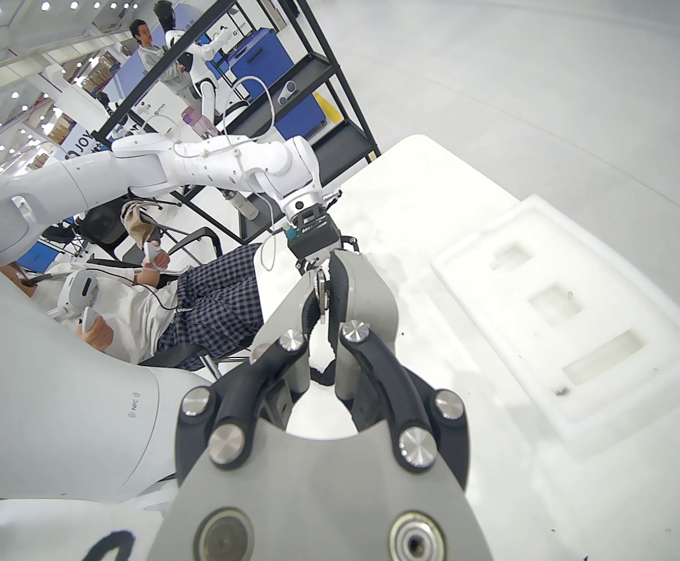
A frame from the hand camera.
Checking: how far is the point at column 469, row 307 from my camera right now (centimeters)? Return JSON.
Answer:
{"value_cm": 38.9}
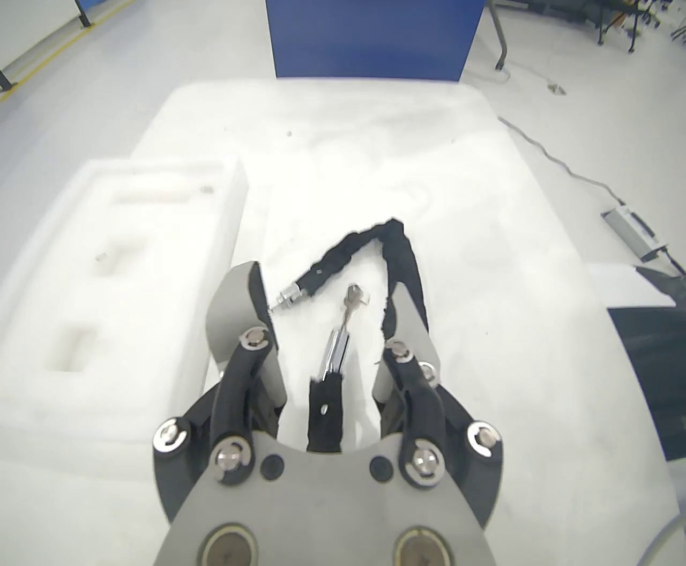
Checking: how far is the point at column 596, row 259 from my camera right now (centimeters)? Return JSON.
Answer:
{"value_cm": 102.5}
